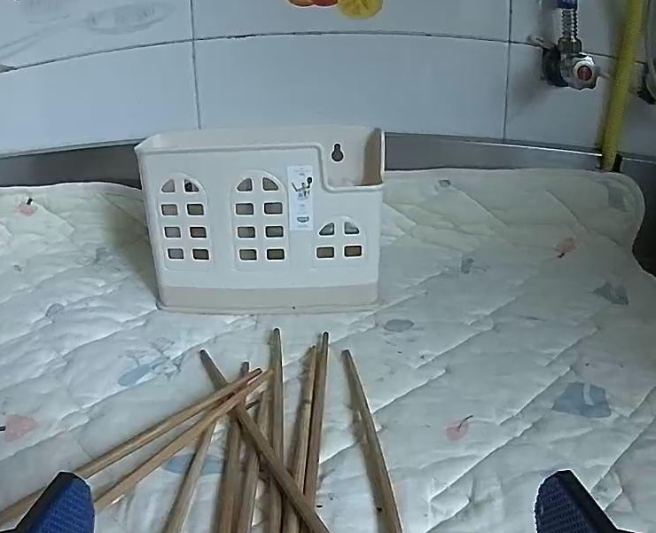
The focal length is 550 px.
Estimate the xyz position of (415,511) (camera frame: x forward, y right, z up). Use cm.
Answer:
(26.3, 4.7, -12.7)

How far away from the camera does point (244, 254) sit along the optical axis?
1.417 feet

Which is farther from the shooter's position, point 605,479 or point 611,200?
point 611,200

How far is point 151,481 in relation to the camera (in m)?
0.281

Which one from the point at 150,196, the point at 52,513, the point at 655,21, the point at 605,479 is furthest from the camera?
the point at 655,21

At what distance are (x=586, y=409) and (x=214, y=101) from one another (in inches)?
18.42

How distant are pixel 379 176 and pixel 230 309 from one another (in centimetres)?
16.5

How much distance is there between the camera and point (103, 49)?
543 millimetres

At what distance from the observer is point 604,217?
0.548 meters

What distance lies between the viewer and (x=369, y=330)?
426mm

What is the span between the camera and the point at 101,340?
0.411 m

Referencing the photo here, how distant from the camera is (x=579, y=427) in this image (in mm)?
312

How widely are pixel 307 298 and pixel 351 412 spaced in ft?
0.435

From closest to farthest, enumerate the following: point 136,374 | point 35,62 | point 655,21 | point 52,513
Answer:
point 52,513 → point 136,374 → point 655,21 → point 35,62

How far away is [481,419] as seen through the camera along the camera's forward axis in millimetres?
326

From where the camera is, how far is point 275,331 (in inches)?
16.27

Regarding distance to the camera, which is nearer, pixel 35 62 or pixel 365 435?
pixel 365 435

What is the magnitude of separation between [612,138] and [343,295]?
351 millimetres

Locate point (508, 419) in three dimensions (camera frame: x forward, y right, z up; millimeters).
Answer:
(326, 116, -96)

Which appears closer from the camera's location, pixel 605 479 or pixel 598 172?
pixel 605 479

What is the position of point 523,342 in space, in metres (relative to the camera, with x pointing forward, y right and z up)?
(0.405, 0.153, -0.057)

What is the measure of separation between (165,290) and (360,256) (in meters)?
0.168

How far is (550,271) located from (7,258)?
0.605 metres
